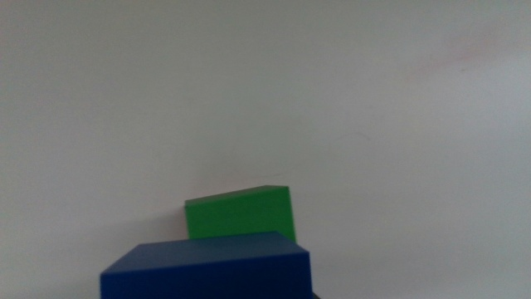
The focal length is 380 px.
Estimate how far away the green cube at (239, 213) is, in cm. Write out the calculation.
True size: about 6.4 cm
Endpoints: (185, 213), (292, 213)
Size in pixels = 292 - 185 = 107 px
Distance from the camera = focal length * true size / size in pixels = 380 * 6.4 / 107 = 22.7 cm
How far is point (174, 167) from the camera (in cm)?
26.1
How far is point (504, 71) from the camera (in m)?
0.274
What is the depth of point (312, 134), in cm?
26.6
